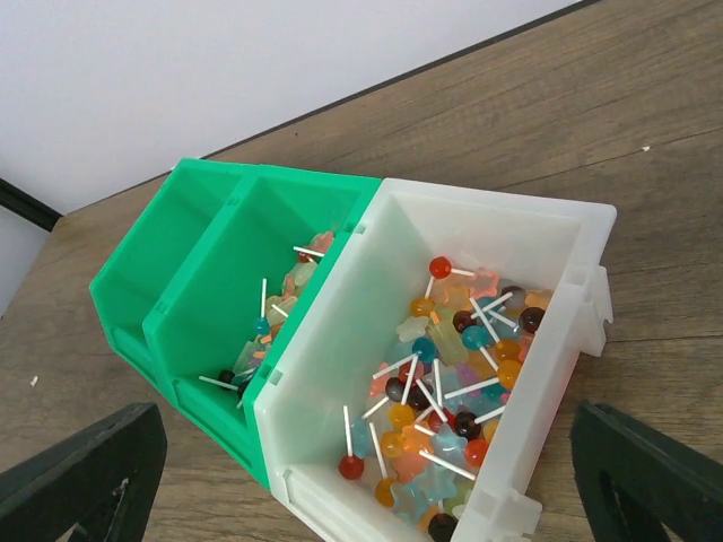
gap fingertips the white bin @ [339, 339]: 14.1 cm
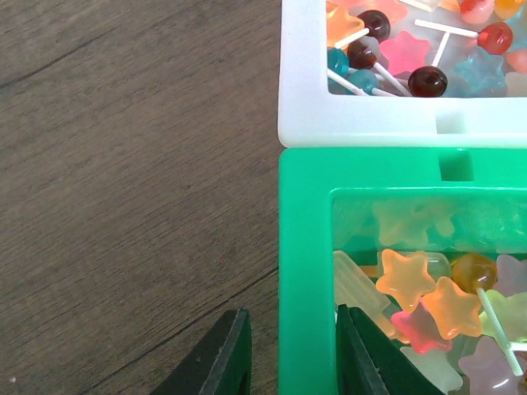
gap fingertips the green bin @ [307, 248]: 3.1 cm
